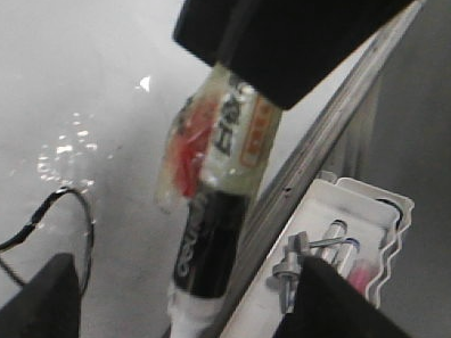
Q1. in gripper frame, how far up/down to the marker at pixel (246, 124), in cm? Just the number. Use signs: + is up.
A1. 3

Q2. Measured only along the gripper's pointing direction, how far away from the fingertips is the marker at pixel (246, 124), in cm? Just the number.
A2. 2

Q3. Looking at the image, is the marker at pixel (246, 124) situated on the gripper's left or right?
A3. right

